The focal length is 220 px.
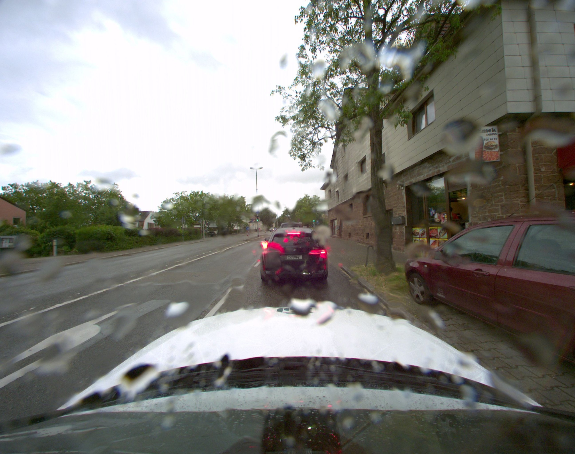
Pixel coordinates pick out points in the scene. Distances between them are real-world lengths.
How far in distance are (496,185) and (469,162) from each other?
37.6 inches

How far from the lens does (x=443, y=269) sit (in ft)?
10.3

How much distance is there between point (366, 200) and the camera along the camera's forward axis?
594 inches

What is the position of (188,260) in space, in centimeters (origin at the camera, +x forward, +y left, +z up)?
(999, 477, -161)

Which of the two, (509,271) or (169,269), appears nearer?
(509,271)

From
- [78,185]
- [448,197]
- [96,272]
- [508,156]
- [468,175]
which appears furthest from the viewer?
[78,185]

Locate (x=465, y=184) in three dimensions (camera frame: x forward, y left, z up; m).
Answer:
(6.66, -5.37, 1.27)

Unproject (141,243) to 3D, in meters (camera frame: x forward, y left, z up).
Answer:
(20.84, 14.55, -1.75)

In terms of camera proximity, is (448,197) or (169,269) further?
(448,197)

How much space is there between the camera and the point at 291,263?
17.6 ft

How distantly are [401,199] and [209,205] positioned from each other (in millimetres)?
51470

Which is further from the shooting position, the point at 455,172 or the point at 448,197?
the point at 448,197

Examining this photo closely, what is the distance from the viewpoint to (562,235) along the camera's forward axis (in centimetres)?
205

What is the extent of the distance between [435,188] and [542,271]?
8475 mm

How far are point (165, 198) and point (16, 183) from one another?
107ft

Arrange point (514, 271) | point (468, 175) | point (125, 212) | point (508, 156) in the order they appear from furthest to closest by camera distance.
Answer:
point (125, 212), point (468, 175), point (508, 156), point (514, 271)

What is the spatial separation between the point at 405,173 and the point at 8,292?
13796 mm

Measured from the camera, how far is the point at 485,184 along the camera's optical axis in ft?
19.4

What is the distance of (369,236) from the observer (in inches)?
571

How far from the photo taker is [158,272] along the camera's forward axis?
755cm

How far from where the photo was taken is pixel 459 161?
6.71 m

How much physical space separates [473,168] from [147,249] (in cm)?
2235

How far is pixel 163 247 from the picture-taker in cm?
1993
